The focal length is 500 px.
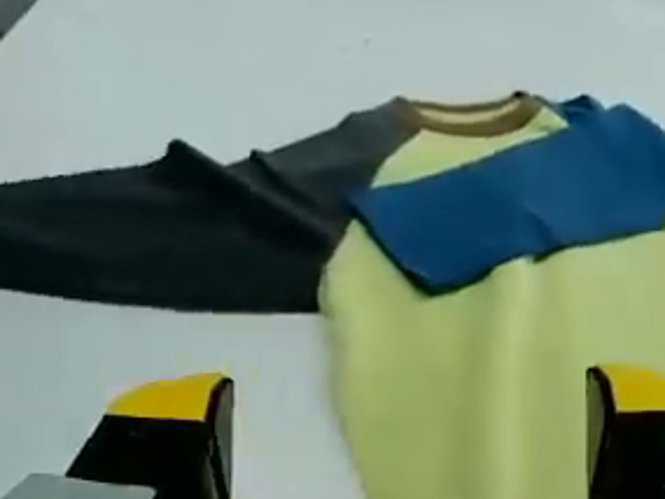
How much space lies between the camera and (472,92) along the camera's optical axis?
429mm

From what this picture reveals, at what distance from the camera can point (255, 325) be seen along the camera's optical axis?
24.4cm

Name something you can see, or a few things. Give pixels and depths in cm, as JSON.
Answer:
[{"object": "garment", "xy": [586, 320], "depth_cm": 24.0}]

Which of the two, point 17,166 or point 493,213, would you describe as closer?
point 493,213

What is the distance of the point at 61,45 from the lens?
49.9 cm

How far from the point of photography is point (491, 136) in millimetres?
365

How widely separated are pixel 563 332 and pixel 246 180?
20.0 centimetres

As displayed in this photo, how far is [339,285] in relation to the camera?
0.834ft

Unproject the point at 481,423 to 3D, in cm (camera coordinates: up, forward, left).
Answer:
(-7.8, 20.1, -6.1)

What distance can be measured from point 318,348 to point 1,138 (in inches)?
13.05

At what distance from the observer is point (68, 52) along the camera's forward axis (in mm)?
482

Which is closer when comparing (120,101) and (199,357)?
(199,357)

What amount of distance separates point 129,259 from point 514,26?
1.849 feet

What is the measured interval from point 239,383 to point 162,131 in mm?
228

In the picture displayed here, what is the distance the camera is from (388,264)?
0.269 meters

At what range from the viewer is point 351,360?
0.224 m

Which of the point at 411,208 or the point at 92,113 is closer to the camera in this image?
the point at 411,208

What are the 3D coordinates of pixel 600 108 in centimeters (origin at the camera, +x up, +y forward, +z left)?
(12.3, 39.0, -24.3)
